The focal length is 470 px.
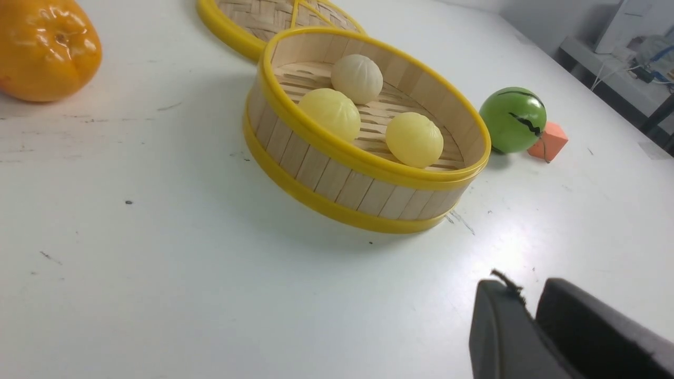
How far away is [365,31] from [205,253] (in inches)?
19.02

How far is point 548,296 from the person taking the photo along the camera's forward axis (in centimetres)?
10.6

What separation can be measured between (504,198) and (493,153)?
0.281ft

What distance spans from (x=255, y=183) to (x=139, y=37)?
20.5cm

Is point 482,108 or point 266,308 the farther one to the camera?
point 482,108

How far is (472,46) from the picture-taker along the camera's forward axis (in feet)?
2.745

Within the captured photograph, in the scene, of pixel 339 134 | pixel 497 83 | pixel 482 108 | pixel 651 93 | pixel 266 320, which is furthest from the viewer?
pixel 651 93

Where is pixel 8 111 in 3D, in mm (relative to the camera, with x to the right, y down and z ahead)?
(-230, -59, 332)

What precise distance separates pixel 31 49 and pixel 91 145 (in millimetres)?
70

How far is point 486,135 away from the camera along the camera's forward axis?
0.439 m

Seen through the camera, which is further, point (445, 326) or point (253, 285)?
point (445, 326)

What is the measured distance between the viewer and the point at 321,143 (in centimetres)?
34.5

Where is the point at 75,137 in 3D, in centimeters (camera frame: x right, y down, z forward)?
(-18.7, -4.2, 33.9)

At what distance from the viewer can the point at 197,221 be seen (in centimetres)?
32.7

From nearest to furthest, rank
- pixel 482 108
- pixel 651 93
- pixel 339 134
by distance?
1. pixel 339 134
2. pixel 482 108
3. pixel 651 93

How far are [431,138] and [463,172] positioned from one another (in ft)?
0.157

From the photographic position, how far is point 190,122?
39.7cm

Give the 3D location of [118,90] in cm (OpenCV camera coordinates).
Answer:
(-18.1, -8.6, 39.1)

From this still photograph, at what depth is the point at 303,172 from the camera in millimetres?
367

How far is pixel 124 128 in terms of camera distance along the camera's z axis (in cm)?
36.3

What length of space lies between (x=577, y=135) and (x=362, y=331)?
1.844ft

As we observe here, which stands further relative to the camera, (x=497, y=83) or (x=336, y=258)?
(x=497, y=83)

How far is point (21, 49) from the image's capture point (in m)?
0.303
